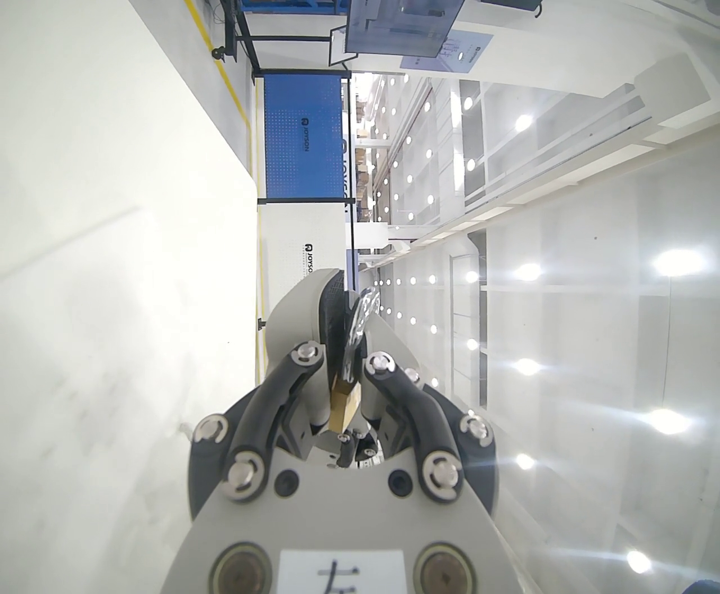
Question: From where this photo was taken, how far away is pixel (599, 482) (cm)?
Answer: 455.8 centimetres from the camera.

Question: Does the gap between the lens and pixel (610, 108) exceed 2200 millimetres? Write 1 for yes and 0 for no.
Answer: 1

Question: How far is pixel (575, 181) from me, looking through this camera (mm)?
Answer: That's 4541 millimetres.

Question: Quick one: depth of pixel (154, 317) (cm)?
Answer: The depth is 24.9 centimetres.

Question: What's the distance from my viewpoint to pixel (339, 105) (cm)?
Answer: Roughly 280.2 centimetres.

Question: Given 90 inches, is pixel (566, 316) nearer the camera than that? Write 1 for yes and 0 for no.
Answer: 0

